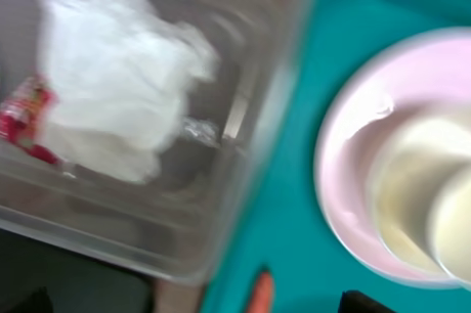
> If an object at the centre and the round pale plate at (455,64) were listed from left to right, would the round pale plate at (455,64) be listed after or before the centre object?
after
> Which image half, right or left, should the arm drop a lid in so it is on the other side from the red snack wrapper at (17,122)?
right
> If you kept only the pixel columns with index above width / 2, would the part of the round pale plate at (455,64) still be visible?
yes
